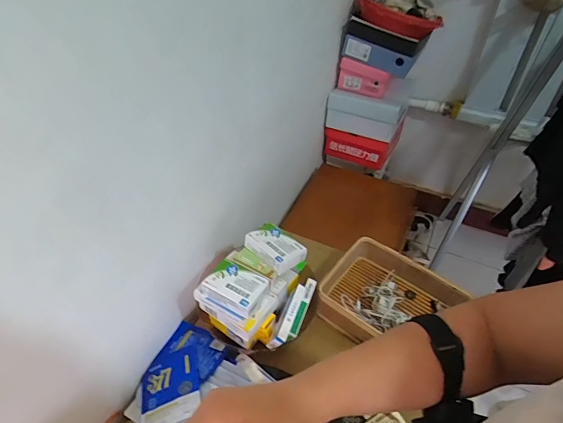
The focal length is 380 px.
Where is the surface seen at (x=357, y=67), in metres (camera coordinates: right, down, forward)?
(0.247, -0.465, 1.239)

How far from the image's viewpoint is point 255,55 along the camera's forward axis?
3.537ft

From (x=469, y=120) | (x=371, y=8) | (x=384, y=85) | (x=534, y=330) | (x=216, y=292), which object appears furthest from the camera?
(x=469, y=120)

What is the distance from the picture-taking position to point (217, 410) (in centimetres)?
27.8

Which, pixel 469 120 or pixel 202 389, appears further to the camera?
pixel 469 120

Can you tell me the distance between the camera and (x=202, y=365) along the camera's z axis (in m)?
0.738

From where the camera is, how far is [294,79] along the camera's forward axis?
1187mm

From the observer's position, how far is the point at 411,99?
4.824 feet

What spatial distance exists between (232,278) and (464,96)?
4.049ft

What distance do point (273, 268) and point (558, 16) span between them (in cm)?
103.6

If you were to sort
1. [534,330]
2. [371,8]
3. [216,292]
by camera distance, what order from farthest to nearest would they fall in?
[371,8], [216,292], [534,330]

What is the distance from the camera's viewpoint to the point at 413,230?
1.691 m

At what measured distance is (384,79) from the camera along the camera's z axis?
1242 millimetres

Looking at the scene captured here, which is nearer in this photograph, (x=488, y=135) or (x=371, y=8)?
(x=371, y=8)

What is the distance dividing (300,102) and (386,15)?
35.0 cm

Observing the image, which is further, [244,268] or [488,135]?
[488,135]

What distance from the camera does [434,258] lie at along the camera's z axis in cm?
163.9

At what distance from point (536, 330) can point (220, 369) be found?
0.560 meters

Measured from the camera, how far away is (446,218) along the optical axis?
1.744 metres

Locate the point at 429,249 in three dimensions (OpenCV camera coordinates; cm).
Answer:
(64.4, 16.5, 166.5)

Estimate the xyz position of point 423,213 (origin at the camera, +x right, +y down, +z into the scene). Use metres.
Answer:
(0.639, 0.009, 1.729)

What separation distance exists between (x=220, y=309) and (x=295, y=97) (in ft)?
2.562
